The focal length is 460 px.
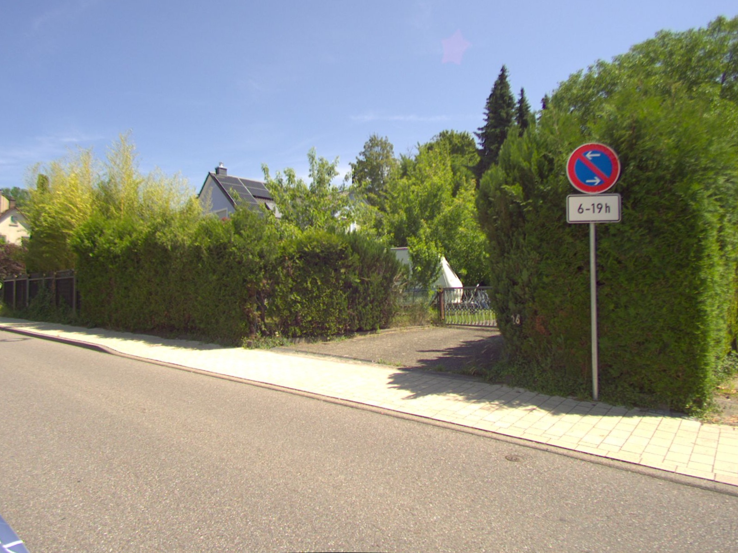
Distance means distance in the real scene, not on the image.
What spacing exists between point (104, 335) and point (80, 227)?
430 centimetres

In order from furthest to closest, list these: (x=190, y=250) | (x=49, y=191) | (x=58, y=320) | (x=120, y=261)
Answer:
(x=49, y=191)
(x=58, y=320)
(x=120, y=261)
(x=190, y=250)

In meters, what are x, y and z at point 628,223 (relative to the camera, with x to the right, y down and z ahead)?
(3.00, -0.59, 5.54)

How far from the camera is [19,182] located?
19177 millimetres

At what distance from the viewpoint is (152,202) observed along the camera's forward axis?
1748cm

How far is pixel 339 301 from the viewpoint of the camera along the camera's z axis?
423 inches

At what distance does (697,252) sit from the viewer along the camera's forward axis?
5.10 metres

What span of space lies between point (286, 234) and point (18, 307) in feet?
56.4

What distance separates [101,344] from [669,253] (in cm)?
1134

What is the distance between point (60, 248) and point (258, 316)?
12.5 meters

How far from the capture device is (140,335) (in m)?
12.7

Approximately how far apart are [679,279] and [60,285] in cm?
1987

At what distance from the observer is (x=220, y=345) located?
10203mm

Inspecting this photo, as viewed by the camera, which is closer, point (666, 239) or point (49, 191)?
point (666, 239)

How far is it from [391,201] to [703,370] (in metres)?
18.8

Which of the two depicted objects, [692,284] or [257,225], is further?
[257,225]

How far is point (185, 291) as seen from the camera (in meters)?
11.2

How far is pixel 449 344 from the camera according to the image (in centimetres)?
942

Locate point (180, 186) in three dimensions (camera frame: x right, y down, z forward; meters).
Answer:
(-7.66, -3.53, 18.17)

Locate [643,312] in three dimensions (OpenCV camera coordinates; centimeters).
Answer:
(307, 39, 538)

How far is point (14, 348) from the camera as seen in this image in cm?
1115

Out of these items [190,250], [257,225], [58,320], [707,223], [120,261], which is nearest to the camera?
[707,223]

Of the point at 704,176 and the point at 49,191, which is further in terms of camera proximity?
the point at 49,191
